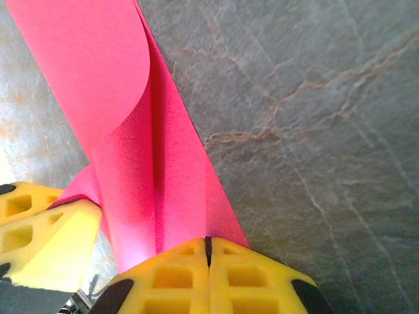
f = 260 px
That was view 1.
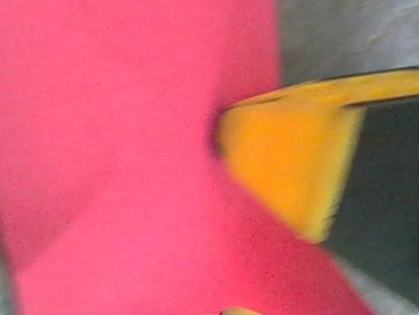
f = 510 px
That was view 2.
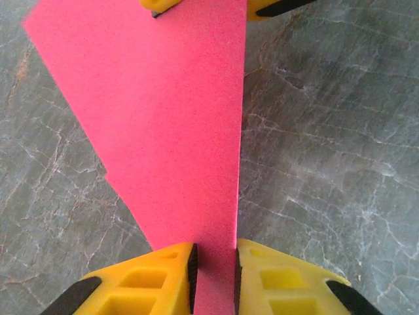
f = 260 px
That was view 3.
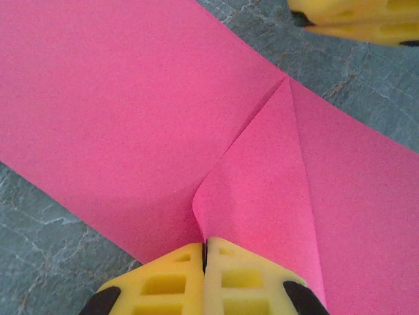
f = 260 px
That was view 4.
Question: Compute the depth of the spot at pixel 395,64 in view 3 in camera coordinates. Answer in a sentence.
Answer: The estimated depth of the spot at pixel 395,64 in view 3 from the camera is 102 millimeters.

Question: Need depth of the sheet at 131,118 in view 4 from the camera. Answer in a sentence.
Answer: As far as I can tell, the sheet at 131,118 in view 4 is 97 millimeters from the camera.

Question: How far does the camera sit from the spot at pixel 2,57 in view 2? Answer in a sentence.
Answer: The camera sees the spot at pixel 2,57 in view 2 at a depth of 96 millimeters.

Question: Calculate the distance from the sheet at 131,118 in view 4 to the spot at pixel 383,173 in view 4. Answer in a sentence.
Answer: The distance of the sheet at 131,118 in view 4 from the spot at pixel 383,173 in view 4 is about 112 millimeters.

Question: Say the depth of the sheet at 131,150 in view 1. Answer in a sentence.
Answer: The sheet at 131,150 in view 1 appears at a camera distance of 94 millimeters.

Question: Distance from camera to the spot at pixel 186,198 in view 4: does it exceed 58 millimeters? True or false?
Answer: True

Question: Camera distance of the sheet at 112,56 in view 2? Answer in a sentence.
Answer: Along the camera's viewing axis, the sheet at 112,56 in view 2 is 114 millimeters out.

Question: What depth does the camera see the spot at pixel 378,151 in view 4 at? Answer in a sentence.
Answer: The estimated depth of the spot at pixel 378,151 in view 4 from the camera is 117 millimeters.

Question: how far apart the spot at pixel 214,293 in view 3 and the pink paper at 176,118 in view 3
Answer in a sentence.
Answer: In the real scene, the spot at pixel 214,293 in view 3 and the pink paper at 176,118 in view 3 are separated by 71 millimeters, point to point.

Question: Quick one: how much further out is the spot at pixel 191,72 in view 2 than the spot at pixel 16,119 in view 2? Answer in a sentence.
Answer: The spot at pixel 191,72 in view 2 sits deeper in the scene than the spot at pixel 16,119 in view 2, by 32 millimeters.

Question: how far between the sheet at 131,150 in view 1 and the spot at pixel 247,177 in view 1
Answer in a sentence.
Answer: In the real scene, the sheet at 131,150 in view 1 and the spot at pixel 247,177 in view 1 are separated by 46 millimeters, point to point.

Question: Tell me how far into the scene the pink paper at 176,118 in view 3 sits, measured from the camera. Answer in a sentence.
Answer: The camera sees the pink paper at 176,118 in view 3 at a depth of 107 millimeters.

